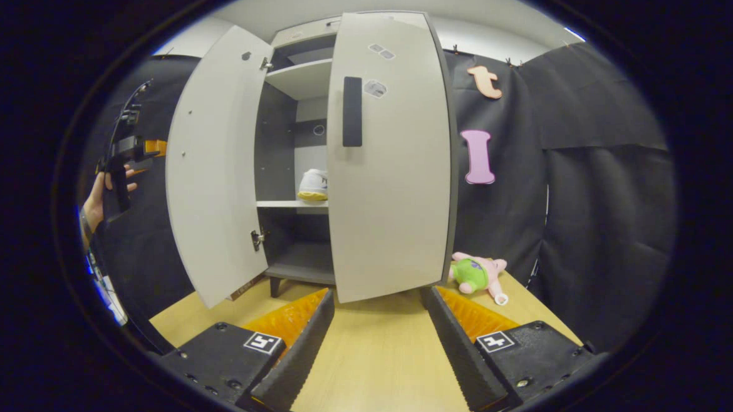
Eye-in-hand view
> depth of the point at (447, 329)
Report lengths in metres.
0.092 m
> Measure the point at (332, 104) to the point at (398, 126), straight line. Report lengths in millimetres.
137 mm
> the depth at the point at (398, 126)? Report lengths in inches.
14.3 in
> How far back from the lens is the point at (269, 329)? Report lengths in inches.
3.2 in
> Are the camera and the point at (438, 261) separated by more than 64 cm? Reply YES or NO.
NO
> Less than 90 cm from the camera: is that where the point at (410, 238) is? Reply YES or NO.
YES
